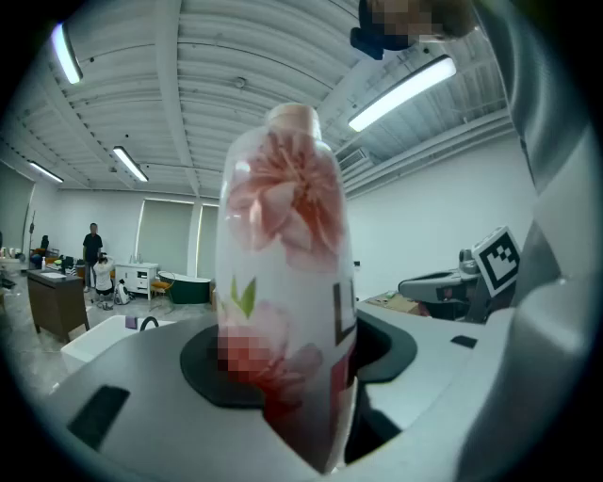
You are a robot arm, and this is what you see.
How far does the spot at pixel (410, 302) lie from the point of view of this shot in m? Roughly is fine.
1.3 meters

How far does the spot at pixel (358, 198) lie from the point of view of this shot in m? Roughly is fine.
2.7 meters

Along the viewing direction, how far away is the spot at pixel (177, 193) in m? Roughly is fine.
2.7 meters

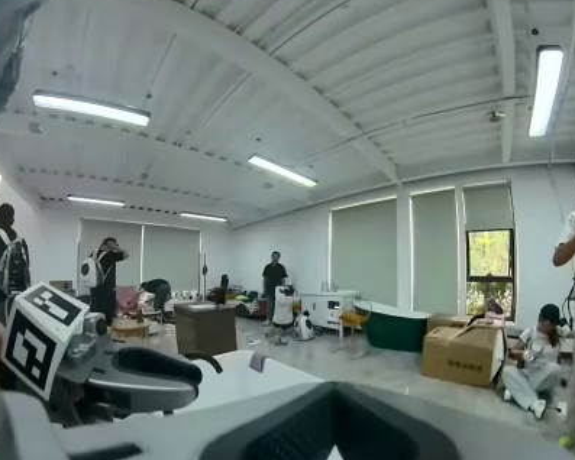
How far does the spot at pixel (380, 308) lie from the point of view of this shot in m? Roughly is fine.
2.7 meters

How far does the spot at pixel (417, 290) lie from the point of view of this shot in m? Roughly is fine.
2.8 meters

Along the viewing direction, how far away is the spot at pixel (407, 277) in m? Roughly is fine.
2.9 meters

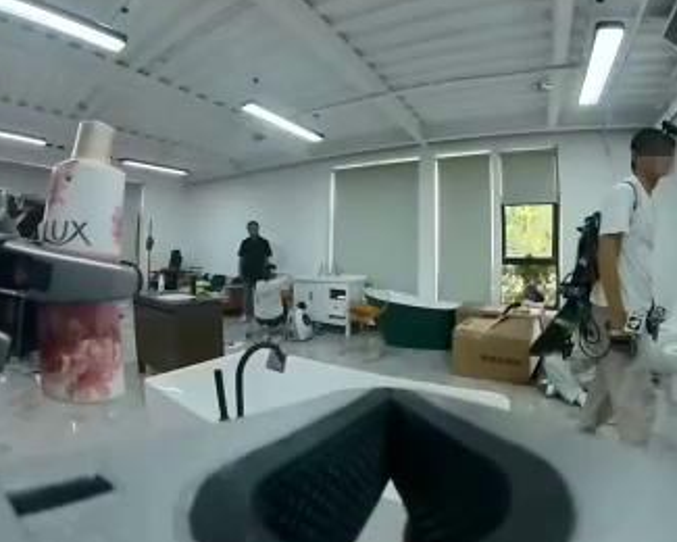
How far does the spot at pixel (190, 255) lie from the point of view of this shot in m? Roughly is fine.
5.9 meters

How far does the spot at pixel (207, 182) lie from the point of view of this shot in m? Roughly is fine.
5.7 meters

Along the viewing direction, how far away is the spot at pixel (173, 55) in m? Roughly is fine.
2.3 meters

